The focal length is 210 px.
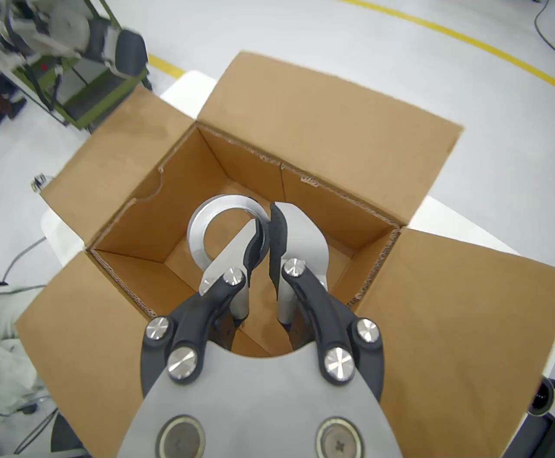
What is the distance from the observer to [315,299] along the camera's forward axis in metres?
0.076

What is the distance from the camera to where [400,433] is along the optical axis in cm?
11.9

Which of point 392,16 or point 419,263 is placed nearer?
point 419,263

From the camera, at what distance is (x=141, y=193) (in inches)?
11.22

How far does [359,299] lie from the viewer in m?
0.198

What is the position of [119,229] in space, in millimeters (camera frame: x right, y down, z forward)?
(-205, 12, 280)

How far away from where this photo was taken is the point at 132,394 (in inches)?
7.46

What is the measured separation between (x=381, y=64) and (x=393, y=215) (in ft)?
5.357

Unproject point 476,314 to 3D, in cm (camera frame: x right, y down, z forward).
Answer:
(13.8, 6.2, 12.4)

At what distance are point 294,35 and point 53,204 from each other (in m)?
1.943

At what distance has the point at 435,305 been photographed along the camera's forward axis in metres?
0.146

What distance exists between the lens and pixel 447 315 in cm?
13.7

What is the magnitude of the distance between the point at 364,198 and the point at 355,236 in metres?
0.096

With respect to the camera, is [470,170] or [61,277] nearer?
[61,277]

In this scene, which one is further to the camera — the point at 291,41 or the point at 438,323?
the point at 291,41

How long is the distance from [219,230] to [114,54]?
0.982ft

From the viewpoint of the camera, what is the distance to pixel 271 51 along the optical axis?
1499 mm

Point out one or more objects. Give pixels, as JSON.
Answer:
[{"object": "metal ring", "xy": [195, 226]}]
